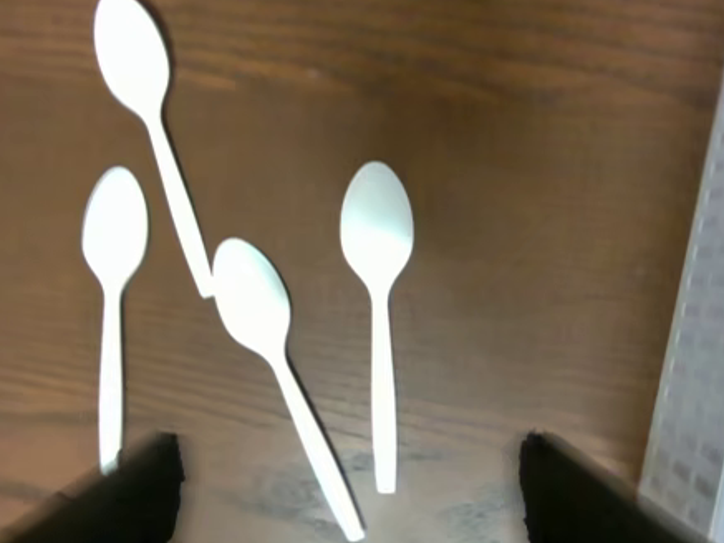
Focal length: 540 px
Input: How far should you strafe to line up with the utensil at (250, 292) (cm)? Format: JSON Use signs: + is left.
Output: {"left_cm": 4.9}
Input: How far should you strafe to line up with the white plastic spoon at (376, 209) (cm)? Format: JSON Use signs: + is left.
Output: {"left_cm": -1.7}
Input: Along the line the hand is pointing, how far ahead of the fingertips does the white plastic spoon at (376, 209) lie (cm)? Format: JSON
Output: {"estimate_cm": 19.3}
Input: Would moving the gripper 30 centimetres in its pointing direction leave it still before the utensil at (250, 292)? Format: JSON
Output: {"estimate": false}
